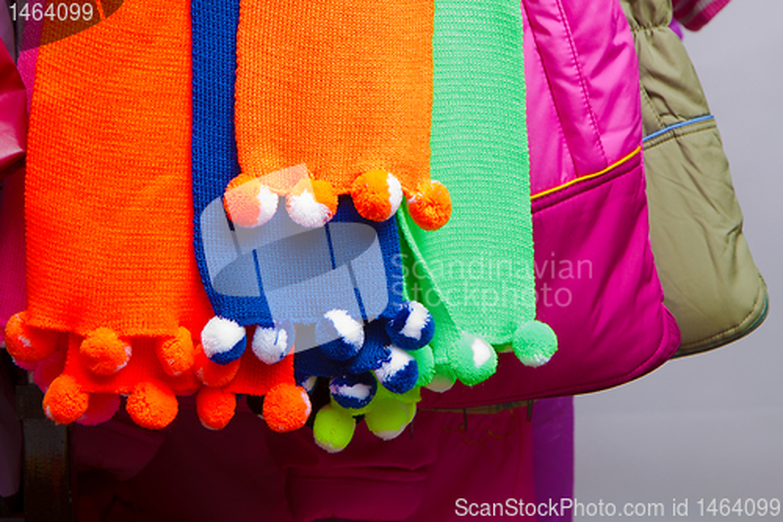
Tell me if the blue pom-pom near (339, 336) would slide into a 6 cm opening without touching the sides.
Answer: yes
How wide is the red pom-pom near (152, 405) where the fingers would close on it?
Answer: approx. 4 cm
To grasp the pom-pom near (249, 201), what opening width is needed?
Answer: approx. 4 cm
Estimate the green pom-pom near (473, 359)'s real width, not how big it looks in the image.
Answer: approx. 4 cm
